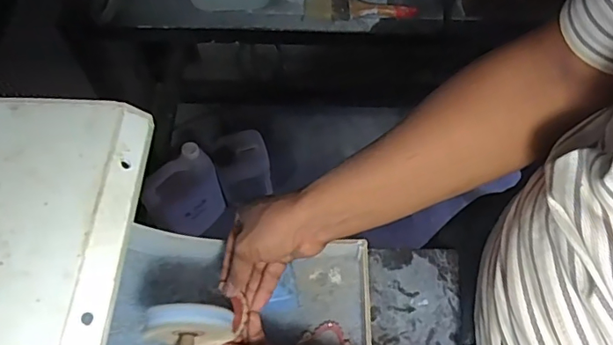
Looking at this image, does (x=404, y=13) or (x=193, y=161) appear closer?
(x=404, y=13)

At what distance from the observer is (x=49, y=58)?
0.815 m

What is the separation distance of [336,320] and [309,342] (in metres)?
0.042

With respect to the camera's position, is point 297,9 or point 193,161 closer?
point 297,9

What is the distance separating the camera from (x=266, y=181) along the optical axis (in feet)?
4.533

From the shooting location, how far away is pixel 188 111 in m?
1.564

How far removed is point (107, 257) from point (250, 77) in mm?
1402

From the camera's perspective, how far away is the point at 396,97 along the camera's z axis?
146.9 centimetres

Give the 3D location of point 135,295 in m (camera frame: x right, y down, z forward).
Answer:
(-0.197, 0.140, 0.615)

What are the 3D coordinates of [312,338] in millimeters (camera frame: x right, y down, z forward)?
(9, 188, 596)

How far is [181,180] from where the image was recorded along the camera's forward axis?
3.957 feet

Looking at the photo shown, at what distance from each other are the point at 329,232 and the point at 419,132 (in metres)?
0.126

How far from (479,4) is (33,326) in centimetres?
82.1

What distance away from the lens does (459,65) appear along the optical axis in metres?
1.418

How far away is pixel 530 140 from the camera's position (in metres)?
0.408

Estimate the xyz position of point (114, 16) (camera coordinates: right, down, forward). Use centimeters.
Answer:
(-30.8, -25.5, 82.6)

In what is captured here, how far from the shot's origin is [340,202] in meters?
0.458

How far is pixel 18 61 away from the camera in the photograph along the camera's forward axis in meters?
0.768

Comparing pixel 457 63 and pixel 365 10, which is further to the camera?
pixel 457 63

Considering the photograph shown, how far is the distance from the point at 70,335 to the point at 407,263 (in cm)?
44.4

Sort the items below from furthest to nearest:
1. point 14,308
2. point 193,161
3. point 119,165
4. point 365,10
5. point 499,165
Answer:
point 193,161 > point 365,10 > point 499,165 > point 119,165 > point 14,308

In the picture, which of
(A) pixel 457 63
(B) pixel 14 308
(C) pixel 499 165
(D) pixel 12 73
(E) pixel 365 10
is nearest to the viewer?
(B) pixel 14 308

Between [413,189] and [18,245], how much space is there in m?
0.297
